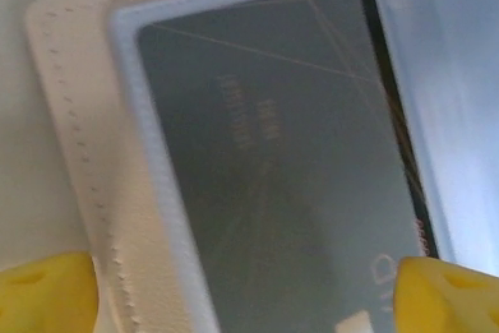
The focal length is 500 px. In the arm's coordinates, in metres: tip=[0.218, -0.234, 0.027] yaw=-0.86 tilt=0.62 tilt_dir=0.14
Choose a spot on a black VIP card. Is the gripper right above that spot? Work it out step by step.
Black VIP card: at (273, 92)
Spot straight below the gripper: (226, 264)
Gap right in the picture ≈ 0.010 m
Gap up in the picture ≈ 0.036 m
Picture right, in the arm's axes = (cos(yaw), sin(yaw)) = (cos(-0.86), sin(-0.86)) = (0.652, -0.758)
Picture up, in the arm's axes = (-sin(yaw), cos(yaw)) = (0.758, 0.652)
Move = gap right × picture right + gap up × picture up = 0.010 × (0.652, -0.758) + 0.036 × (0.758, 0.652) = (0.034, 0.016) m
Goal = tip + move = (0.218, -0.234) + (0.034, 0.016) = (0.252, -0.218) m
Length of the move = √(0.034² + 0.016²) = 0.038 m
Lined up (within 0.02 m)? 0.038 ≥ 0.02, so no
